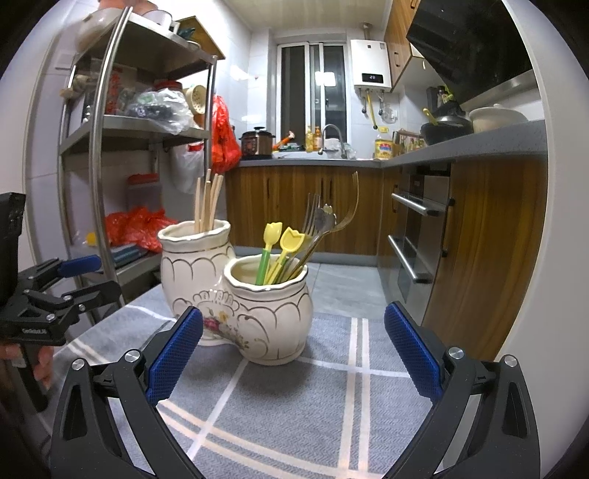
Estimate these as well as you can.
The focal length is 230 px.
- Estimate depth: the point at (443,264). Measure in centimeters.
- Approximately 50.0 centimeters.
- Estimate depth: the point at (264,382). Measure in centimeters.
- Approximately 19.1 centimeters.
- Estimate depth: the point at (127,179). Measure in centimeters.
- Approximately 78.6 centimeters.
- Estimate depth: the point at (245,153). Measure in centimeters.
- Approximately 171.0 centimeters.
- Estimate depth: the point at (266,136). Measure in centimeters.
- Approximately 171.5 centimeters.
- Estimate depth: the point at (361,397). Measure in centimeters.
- Approximately 16.8 centimeters.
